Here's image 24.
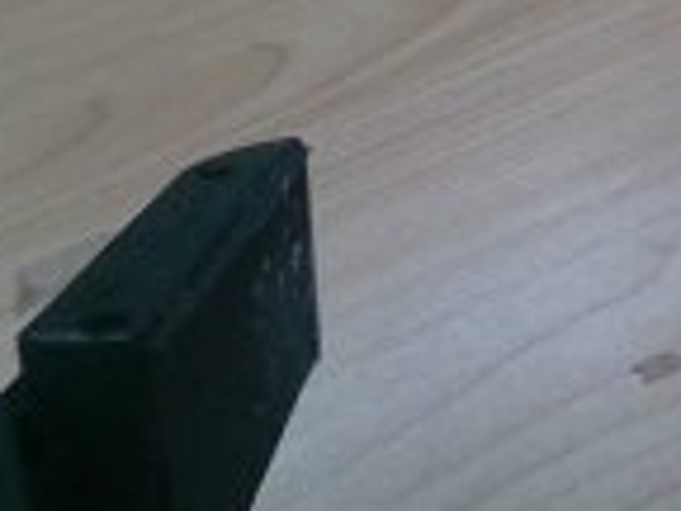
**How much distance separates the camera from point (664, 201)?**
22.4 centimetres.

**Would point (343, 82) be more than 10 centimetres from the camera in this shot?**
Yes.

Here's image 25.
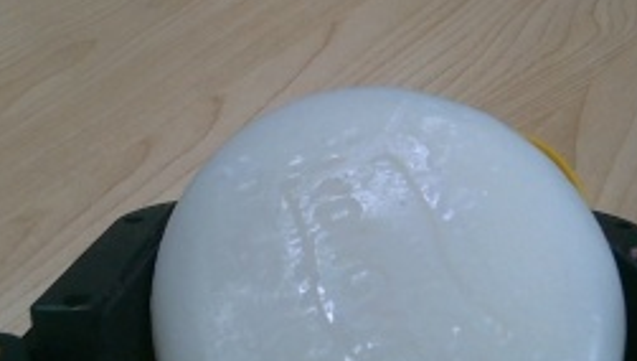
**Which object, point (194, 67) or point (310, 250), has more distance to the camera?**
Point (194, 67).

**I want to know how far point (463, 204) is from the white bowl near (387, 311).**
1.8 centimetres.

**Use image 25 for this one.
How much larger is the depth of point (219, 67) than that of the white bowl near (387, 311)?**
16.3 centimetres.

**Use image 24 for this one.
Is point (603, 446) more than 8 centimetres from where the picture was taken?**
Yes.

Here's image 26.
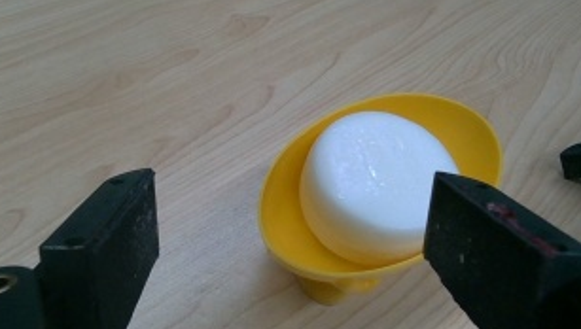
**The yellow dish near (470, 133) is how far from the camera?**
21.0 centimetres.

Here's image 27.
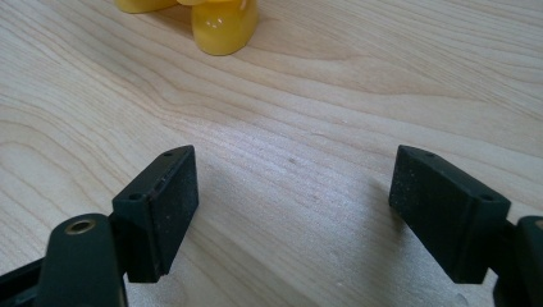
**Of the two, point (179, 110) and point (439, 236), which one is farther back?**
Point (179, 110).

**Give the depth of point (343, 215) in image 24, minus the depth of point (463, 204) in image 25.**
15.4 centimetres.

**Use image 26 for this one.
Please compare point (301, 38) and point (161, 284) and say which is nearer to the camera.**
Point (161, 284).

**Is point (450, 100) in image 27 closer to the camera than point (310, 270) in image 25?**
No.

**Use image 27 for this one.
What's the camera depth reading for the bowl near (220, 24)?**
12.9 centimetres.

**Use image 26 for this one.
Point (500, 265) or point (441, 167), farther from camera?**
Point (441, 167).

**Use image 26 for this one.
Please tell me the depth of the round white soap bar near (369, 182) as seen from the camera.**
16.6 centimetres.

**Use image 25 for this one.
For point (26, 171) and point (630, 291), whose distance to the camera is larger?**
Point (26, 171).

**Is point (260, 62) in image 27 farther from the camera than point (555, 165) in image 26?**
No.

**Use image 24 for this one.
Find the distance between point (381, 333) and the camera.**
21.4 centimetres.

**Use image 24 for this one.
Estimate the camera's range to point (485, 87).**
24.4 centimetres.

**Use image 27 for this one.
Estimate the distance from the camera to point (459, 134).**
11.6 centimetres.

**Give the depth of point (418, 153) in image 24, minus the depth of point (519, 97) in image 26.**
-7.6 centimetres.

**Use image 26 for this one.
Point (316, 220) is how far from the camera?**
17.0 centimetres.

